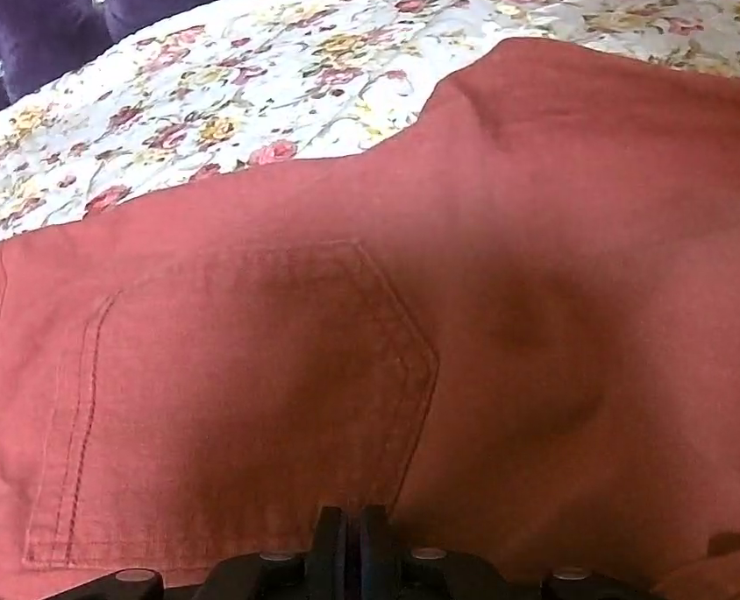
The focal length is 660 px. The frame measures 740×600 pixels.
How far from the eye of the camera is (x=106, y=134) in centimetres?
36.8

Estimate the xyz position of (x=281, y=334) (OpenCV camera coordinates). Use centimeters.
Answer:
(-2.5, 1.0, 18.7)

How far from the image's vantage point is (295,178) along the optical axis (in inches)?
9.20

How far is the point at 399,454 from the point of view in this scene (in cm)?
15.8

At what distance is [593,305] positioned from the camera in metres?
0.168

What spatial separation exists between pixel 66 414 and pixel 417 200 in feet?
0.432

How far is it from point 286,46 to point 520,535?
33.7 cm

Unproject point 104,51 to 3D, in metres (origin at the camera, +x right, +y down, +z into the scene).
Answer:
(-0.223, -0.219, 0.499)

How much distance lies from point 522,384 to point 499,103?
0.402 ft

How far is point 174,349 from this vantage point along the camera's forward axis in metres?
0.190

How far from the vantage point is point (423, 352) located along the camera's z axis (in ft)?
0.577

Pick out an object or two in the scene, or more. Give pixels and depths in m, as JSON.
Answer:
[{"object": "rust-red pants", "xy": [532, 335], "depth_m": 0.168}, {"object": "back pocket", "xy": [233, 404], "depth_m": 0.175}, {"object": "floral sheet", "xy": [268, 81], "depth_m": 0.352}]

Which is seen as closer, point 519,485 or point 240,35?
point 519,485

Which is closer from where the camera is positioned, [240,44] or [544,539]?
[544,539]

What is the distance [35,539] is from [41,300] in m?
0.100

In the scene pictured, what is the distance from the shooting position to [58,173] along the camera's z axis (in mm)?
347

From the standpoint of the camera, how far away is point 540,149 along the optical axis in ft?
0.706

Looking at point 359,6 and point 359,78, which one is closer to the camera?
point 359,78
